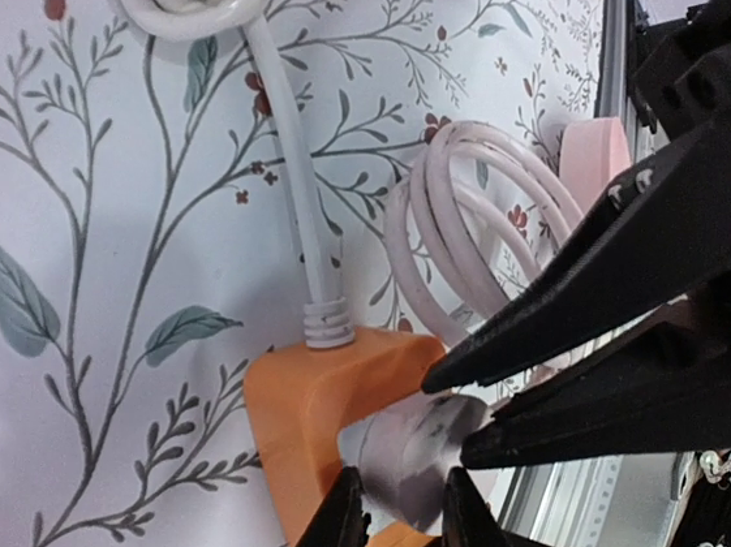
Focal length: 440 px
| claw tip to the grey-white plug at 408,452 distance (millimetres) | 12 |
